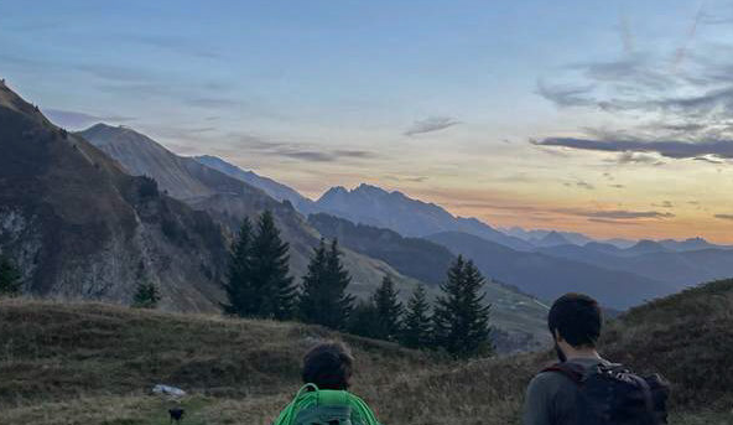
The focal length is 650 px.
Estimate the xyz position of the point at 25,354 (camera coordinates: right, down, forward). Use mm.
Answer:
(-13951, 5838, 26880)

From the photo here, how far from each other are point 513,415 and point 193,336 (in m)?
19.8

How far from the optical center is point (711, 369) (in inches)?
651

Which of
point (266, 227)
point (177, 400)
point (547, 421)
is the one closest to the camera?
point (547, 421)

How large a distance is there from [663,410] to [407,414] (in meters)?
13.7

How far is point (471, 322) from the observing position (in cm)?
5758

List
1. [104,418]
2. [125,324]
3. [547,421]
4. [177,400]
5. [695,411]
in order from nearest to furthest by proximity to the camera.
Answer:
[547,421] < [695,411] < [104,418] < [177,400] < [125,324]

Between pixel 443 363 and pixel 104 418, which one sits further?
pixel 443 363

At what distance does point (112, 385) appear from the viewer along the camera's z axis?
24276 millimetres

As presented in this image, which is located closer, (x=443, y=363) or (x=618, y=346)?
(x=618, y=346)

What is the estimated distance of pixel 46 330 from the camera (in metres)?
29.0

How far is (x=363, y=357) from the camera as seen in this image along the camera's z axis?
110 ft

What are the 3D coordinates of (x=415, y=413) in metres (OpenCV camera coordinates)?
(1.31, 5.36, 17.32)

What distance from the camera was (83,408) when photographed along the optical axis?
19.2 metres

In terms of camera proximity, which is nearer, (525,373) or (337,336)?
(525,373)

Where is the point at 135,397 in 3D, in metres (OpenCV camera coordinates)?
(-7.81, 6.26, 22.17)

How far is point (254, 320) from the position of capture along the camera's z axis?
3869 cm

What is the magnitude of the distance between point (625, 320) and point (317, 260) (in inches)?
1863

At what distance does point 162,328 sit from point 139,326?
1099mm

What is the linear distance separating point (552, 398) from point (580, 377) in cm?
23

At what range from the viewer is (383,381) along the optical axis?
24786 mm

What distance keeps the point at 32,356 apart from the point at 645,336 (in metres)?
23.4

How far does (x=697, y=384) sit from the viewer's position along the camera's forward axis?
1619 centimetres
